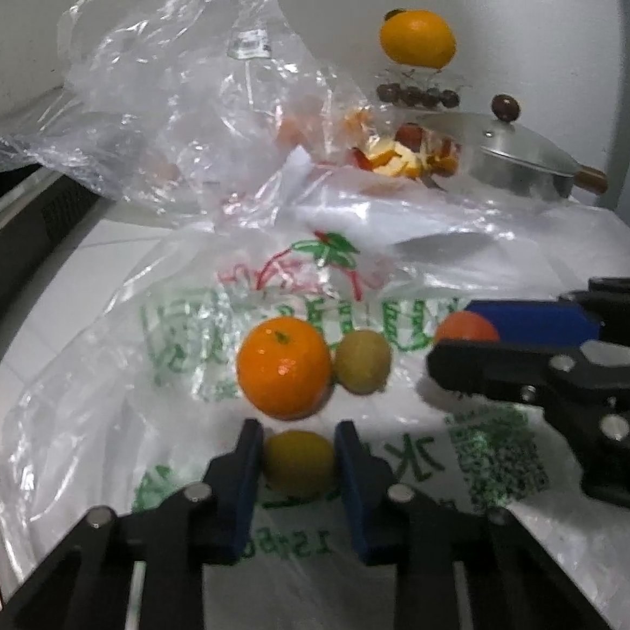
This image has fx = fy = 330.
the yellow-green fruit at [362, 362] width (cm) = 2.5
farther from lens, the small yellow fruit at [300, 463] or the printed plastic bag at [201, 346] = printed plastic bag
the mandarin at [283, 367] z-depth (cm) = 12.1
